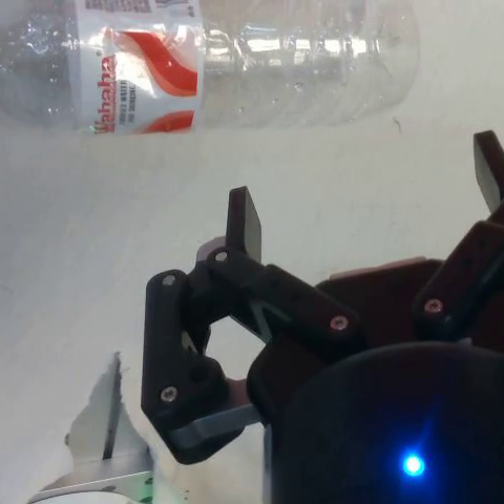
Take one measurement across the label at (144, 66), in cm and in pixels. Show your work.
Physical size ≈ 5.1 cm
Edge pixels: (69, 66), (203, 66)
Size in pixels = 203 - 69 = 134 px
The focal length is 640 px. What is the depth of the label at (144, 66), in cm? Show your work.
Distance from the camera = focal length * physical size / size in pixels = 640 * 5.1 / 134 = 24.4 cm
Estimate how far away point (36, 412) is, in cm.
49.7
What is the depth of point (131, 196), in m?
0.375
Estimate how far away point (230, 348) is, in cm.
52.3
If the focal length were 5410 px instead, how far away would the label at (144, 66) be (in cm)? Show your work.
Distance from the camera = focal length * physical size / size in pixels = 5410 * 5.1 / 134 = 205.9 cm
